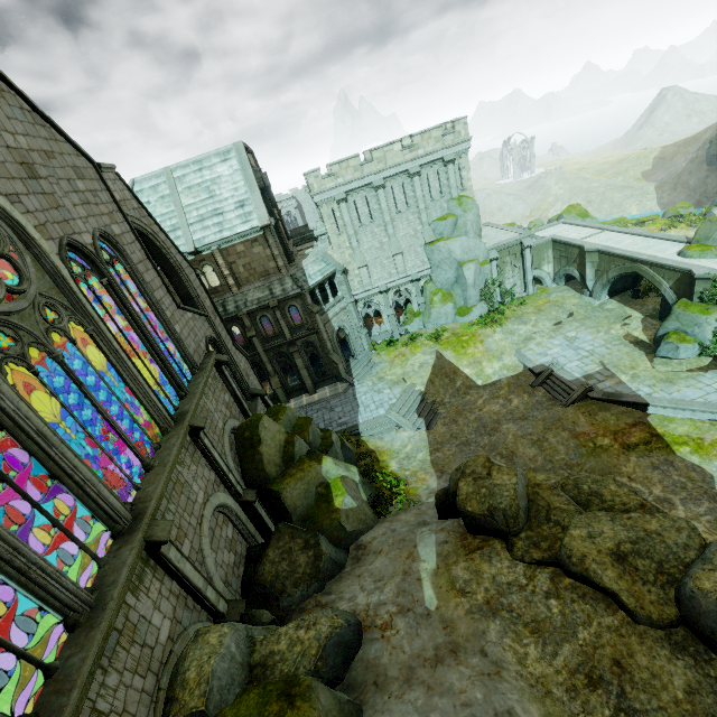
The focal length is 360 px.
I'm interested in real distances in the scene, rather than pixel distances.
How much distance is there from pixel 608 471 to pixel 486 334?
14322 mm

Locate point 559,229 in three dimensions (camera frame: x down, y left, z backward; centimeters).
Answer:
(-1321, -2053, -3659)

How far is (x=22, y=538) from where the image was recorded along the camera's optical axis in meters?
17.3

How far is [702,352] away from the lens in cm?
2270

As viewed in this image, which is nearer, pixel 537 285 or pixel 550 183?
pixel 537 285

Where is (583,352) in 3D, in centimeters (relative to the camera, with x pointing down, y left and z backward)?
(-46, -1680, -2681)

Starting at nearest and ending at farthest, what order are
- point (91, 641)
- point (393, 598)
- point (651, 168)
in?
point (91, 641) → point (393, 598) → point (651, 168)

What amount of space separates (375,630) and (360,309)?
90.1 ft

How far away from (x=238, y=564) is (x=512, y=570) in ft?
34.0

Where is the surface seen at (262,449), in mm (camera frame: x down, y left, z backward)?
(4497, 4718, -17656)

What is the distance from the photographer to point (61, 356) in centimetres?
956

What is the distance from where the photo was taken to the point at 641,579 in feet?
30.4

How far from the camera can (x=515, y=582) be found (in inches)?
409

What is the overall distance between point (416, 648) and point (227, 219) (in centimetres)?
2815

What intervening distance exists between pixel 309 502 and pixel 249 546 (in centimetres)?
317

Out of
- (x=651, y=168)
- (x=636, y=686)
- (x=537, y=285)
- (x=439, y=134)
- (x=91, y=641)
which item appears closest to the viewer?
(x=91, y=641)

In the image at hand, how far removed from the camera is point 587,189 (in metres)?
74.1

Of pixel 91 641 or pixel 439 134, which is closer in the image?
pixel 91 641

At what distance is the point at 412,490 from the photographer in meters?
20.2

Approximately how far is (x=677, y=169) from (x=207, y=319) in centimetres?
8485

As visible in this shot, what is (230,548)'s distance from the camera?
46.8 feet

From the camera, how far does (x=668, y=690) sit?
7703 millimetres

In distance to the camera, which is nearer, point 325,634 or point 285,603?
point 325,634
